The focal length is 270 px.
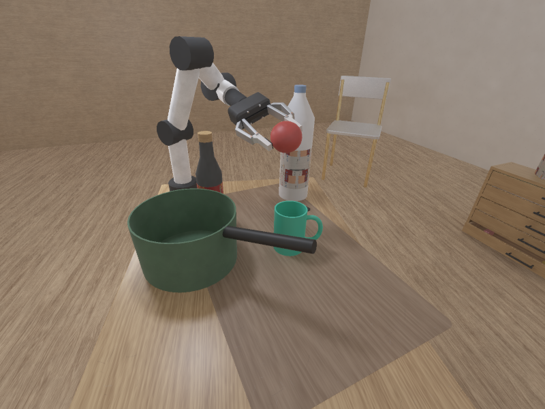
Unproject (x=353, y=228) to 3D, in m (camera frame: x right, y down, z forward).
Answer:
(0.556, 0.165, 1.876)

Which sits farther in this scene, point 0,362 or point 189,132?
point 0,362

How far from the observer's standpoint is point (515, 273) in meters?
1.532

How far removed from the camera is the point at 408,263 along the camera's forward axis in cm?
158.5

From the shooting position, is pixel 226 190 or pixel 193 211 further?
pixel 226 190

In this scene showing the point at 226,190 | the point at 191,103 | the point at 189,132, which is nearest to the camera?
the point at 191,103

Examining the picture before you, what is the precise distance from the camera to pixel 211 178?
0.617m

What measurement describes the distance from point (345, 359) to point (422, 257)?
1.459m

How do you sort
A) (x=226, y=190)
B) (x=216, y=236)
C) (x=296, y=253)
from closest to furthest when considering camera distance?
(x=216, y=236) < (x=296, y=253) < (x=226, y=190)

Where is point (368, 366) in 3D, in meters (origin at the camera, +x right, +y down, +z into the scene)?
(0.138, 0.233, 0.397)

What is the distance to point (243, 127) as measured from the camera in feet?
2.149

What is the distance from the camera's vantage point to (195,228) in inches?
26.14

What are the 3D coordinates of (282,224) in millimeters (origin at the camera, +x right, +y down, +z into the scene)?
(20, 41, 565)

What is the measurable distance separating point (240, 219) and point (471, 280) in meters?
1.426

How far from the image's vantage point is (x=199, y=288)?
51.1 centimetres

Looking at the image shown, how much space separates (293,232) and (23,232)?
2.020m

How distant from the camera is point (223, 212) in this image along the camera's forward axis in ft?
2.027

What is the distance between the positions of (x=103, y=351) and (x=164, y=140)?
523 millimetres

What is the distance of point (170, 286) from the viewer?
499 millimetres

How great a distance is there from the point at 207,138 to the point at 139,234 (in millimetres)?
241

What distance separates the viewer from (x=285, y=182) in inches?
31.22

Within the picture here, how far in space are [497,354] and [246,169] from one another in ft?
7.252

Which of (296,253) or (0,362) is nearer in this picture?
(296,253)
